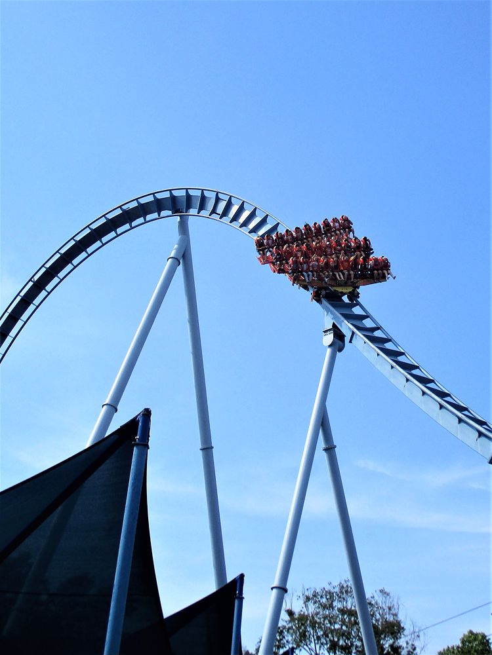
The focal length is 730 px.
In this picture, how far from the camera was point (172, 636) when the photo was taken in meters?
8.28

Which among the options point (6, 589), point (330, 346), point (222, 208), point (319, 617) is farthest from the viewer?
point (319, 617)

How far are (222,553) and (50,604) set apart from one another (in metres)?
5.44

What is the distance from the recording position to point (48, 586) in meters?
7.23

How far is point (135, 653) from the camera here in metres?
7.70

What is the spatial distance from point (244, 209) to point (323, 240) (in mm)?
2128

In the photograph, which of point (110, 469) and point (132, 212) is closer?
point (110, 469)

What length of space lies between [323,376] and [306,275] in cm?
178

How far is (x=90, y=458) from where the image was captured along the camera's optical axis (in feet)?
23.8

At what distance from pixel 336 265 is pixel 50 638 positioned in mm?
7475

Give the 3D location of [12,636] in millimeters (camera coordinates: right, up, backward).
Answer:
(-2252, -2993, -7094)

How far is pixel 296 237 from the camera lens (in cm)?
1295

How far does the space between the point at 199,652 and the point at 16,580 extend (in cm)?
235

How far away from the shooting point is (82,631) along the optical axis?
23.7 ft

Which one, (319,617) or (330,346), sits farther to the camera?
(319,617)

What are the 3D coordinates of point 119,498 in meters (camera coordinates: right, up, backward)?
(-1.25, -1.68, -7.24)

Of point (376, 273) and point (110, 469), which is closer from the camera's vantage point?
point (110, 469)

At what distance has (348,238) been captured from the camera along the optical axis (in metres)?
12.7

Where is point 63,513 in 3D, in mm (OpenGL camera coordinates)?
(-1810, -1842, -7277)

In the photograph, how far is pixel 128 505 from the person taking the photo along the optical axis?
243 inches

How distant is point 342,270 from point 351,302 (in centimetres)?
58

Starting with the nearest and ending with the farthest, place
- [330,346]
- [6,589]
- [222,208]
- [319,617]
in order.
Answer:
[6,589] → [330,346] → [222,208] → [319,617]

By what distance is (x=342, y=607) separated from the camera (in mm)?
26359
